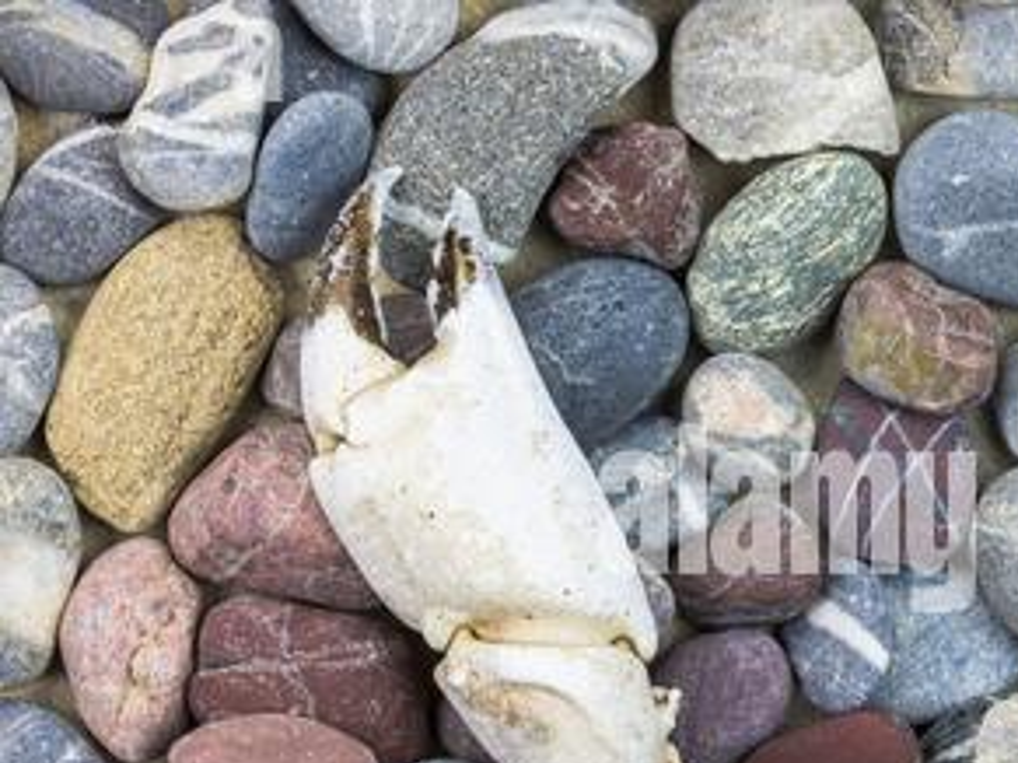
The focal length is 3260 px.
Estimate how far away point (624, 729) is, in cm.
44.8
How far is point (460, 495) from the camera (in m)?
0.445
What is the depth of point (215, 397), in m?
0.471
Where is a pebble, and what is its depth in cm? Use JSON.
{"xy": [162, 369], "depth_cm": 46.8}
